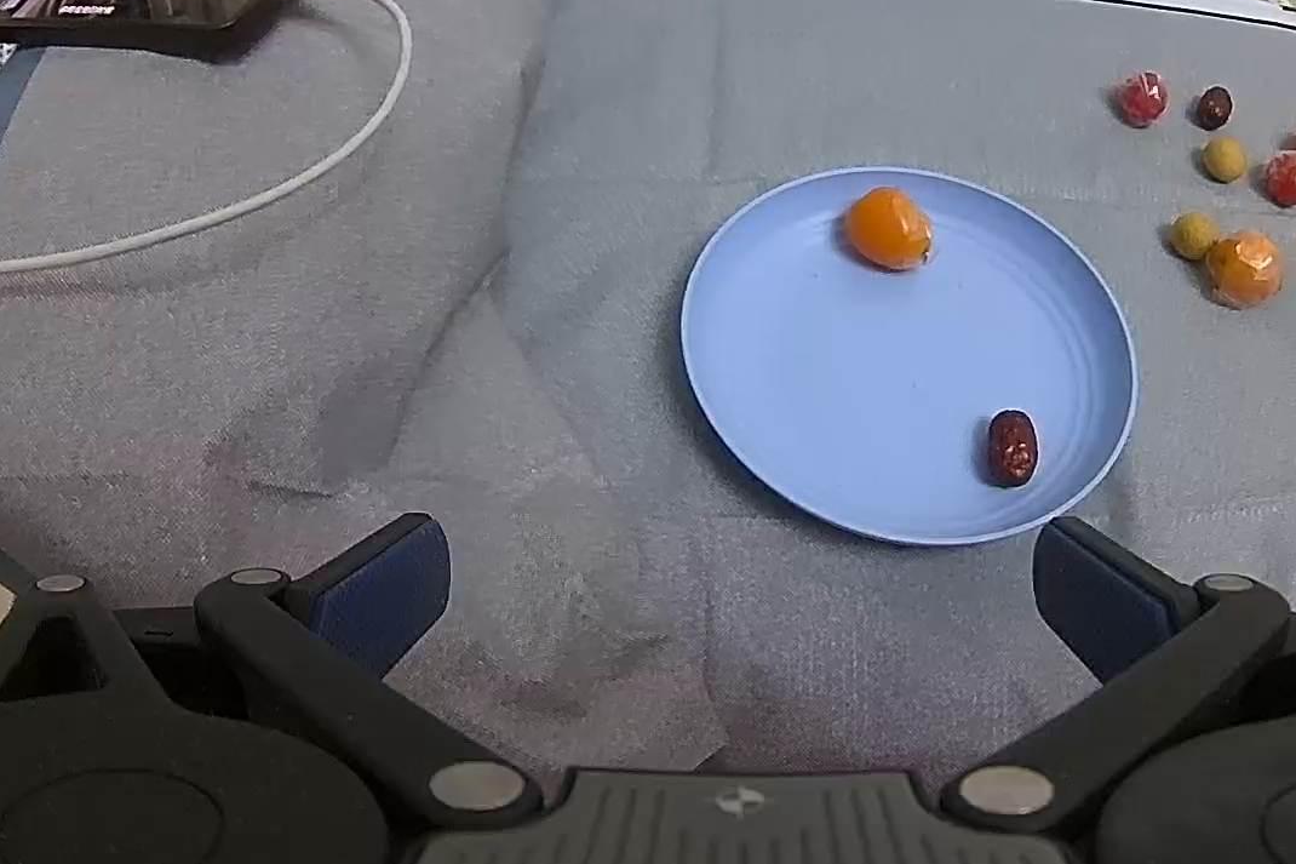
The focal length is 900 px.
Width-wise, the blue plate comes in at 20 cm.
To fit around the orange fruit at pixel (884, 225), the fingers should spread 4 cm.
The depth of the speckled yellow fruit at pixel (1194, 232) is 44 cm.
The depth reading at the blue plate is 39 cm.
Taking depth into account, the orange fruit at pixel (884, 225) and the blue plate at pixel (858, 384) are 8 cm apart.
